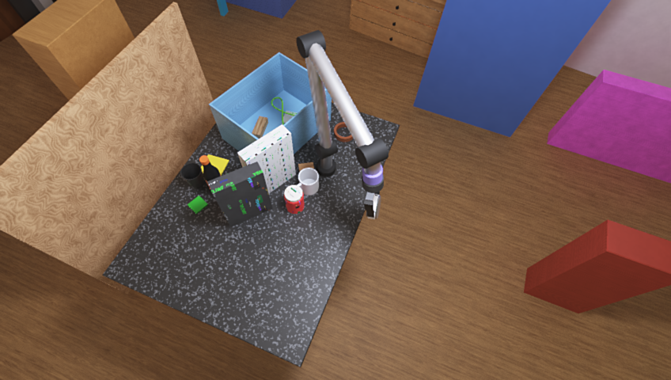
Distance of the box located at (241, 194) relative to the jar located at (293, 199)?
A: 0.19 meters
B: 0.06 meters
C: 0.13 meters
D: 0.09 meters
A: 0.19 meters
Distance of the cup located at (191, 173) relative to the tile located at (197, 204)?
A: 0.21 meters
B: 0.32 meters
C: 0.14 meters
D: 0.49 meters
C: 0.14 meters
Distance of the surface at (199, 128) relative to the surface at (311, 172)?
A: 1.96 meters
B: 1.00 meters
B: 1.00 meters
Distance of the surface at (266, 150) relative to the surface at (400, 156)?
A: 0.68 meters
B: 3.21 meters
C: 0.31 meters
D: 1.48 meters
D: 1.48 meters
Distance of the surface at (264, 70) relative to the surface at (197, 180)?
A: 0.86 meters
B: 1.33 meters
C: 2.06 meters
D: 0.56 meters
D: 0.56 meters
